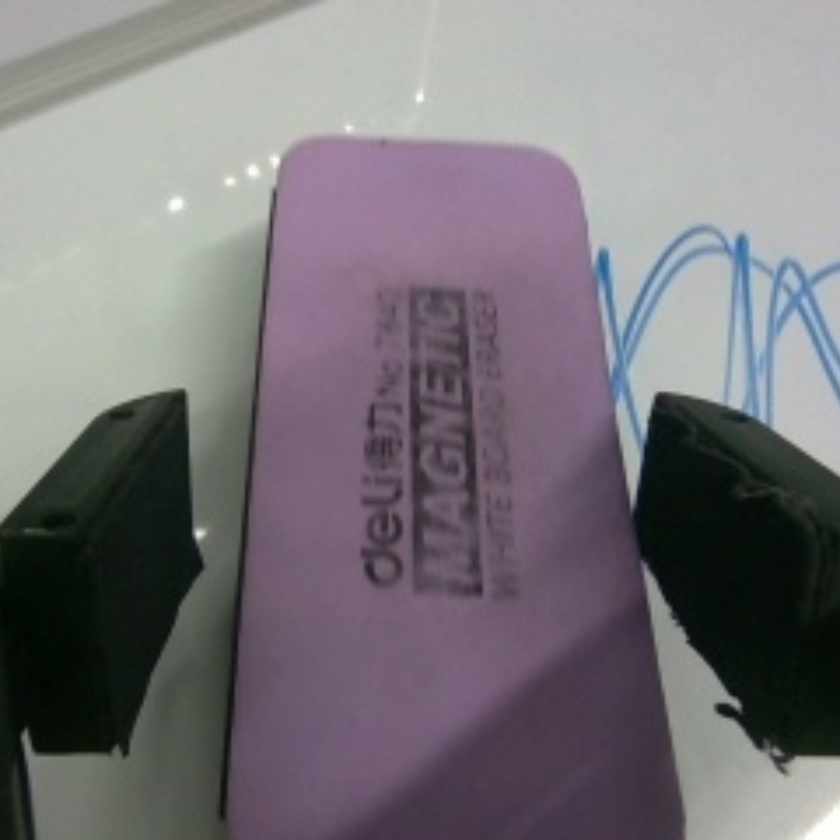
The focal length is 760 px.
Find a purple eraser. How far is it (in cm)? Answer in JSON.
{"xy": [453, 708], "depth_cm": 7.8}
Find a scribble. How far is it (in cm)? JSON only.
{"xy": [775, 302], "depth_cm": 15.4}
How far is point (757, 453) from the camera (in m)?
0.079
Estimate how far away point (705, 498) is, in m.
0.081
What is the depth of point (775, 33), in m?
0.194
